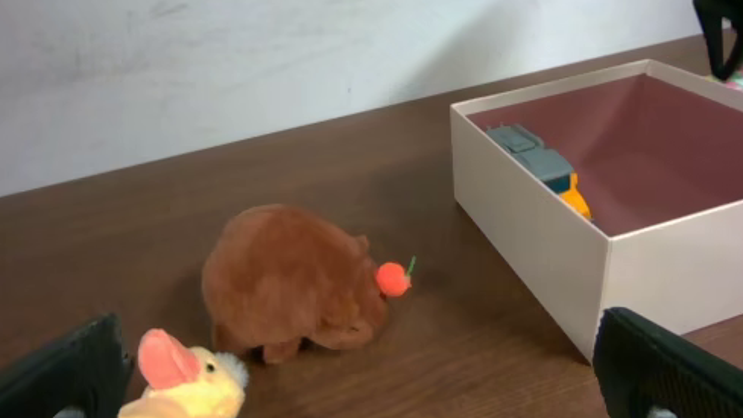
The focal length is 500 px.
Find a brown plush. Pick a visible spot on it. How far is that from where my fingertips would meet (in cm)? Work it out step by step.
Where the fingertips would meet: at (361, 337), depth ≈ 9.5 cm
Brown plush: at (292, 291), depth ≈ 28.3 cm
Forward = object depth - fingertip depth = 28.3 - 9.5 = 18.8 cm
Right of the fingertips ≈ -4.2 cm
Down from the fingertips ≈ 4.0 cm
Straight-line distance = √(forward² + right² + down²) = √(18.8² + (-4.2)² + 4.0²) = 19.7 cm
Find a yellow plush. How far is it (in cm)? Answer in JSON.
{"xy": [190, 402], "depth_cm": 24.1}
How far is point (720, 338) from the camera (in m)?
0.285
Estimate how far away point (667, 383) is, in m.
0.074
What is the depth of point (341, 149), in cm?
56.0
